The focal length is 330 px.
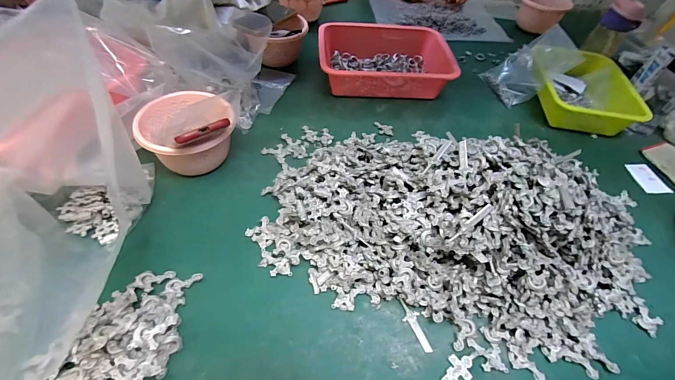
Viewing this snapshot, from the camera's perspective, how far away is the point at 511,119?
75.6 centimetres

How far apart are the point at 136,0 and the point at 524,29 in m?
1.117

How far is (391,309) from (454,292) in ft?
0.278

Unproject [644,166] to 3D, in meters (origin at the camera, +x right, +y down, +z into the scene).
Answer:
(0.633, -0.048, 0.675)

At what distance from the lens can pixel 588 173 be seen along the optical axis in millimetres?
480

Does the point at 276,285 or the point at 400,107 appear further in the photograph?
the point at 400,107

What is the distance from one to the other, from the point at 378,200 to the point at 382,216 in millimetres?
27

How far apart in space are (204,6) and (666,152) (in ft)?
3.387

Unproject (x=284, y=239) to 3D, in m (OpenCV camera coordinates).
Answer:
(-0.078, 0.072, 0.478)

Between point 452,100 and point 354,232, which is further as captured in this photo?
point 452,100

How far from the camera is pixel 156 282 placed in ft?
1.425

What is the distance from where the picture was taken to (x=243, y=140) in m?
0.634

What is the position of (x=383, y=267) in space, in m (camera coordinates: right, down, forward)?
(0.063, 0.105, 0.445)

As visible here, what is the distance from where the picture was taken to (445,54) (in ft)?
2.544

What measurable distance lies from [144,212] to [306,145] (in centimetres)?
29.4

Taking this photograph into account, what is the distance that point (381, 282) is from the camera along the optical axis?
447 millimetres

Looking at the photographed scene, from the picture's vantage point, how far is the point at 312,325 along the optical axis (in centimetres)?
41.2

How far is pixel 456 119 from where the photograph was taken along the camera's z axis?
2.424ft

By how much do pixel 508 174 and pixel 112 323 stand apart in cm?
51.5

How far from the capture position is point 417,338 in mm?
413

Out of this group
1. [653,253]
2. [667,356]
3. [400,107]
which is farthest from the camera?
[400,107]

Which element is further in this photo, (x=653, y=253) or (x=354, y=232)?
(x=653, y=253)

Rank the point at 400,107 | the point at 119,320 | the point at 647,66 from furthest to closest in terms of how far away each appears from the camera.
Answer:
the point at 647,66 → the point at 400,107 → the point at 119,320
